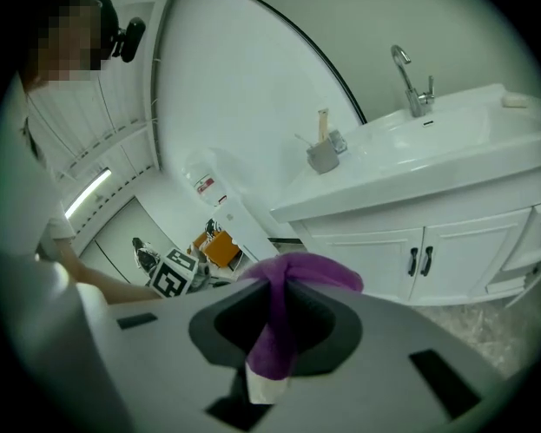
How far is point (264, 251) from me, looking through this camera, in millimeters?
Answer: 1399
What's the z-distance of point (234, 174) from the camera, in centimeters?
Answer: 120.2
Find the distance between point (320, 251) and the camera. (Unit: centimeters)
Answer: 41.6
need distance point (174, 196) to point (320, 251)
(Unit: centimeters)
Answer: 347.6
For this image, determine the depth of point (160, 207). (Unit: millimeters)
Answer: 2638
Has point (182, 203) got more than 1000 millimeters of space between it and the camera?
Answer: Yes.
